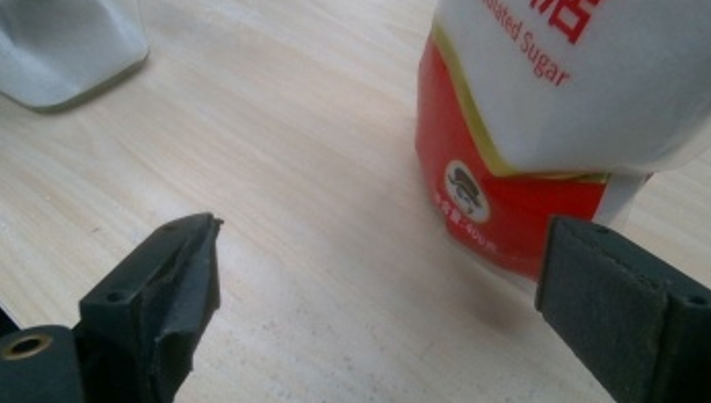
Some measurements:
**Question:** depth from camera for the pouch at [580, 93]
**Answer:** ~0.101 metres

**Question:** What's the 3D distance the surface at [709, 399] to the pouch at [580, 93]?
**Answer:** ~0.063 metres

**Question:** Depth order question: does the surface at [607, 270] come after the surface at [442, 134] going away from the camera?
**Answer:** no

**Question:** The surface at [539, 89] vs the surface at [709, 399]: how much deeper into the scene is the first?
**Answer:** ~0.045 metres

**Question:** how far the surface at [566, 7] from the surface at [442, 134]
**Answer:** ~0.060 metres

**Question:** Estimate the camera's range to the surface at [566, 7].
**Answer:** ~0.099 metres

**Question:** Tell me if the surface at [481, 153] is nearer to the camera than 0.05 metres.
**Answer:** no

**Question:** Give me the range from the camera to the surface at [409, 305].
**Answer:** ~0.163 metres

